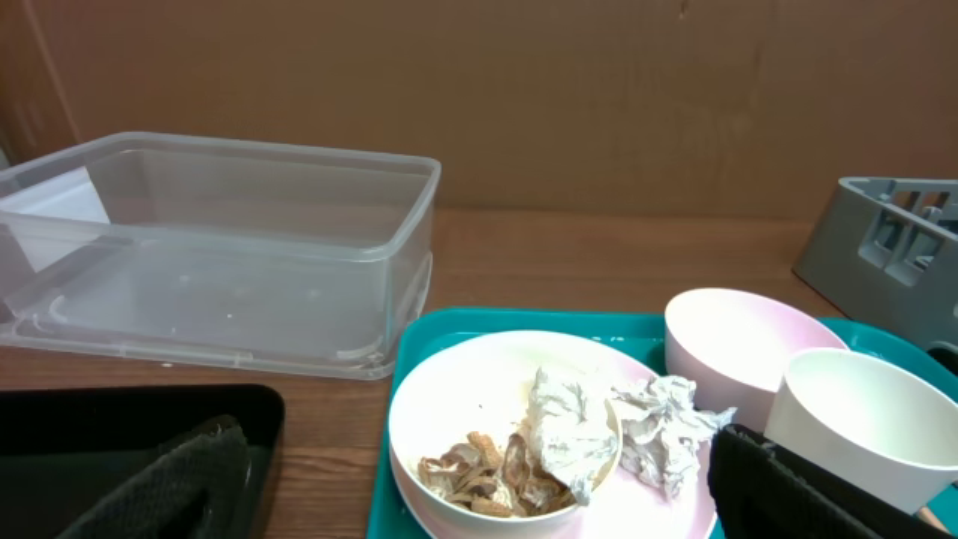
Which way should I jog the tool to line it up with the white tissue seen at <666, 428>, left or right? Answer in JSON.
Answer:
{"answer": "right"}
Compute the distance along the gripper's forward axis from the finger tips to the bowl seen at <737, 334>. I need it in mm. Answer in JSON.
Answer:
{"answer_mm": 252}
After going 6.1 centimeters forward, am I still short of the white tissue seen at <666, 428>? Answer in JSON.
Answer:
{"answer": true}
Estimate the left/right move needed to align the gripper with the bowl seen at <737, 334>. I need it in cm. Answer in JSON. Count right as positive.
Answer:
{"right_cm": 20.4}
